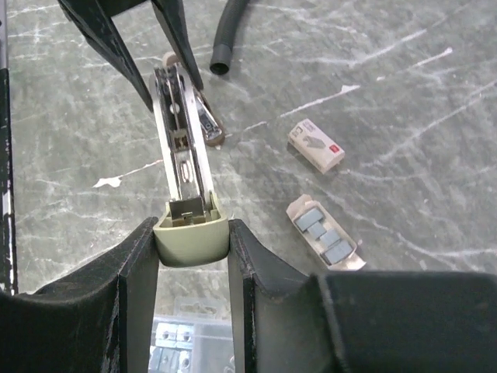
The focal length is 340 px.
Can the hand, opened 1.5 cm, get around the small white staple box at pixel (322, 151)? no
I'd like the real length of the small white staple box at pixel (322, 151), please. ~5.7 cm
For the log: distance between the black hose at pixel (226, 46) and the small white staple box at pixel (322, 151)? ~18.5 cm
In terms of depth, which comes first from the camera: the small white staple box at pixel (322, 151) or the black hose at pixel (226, 46)? the small white staple box
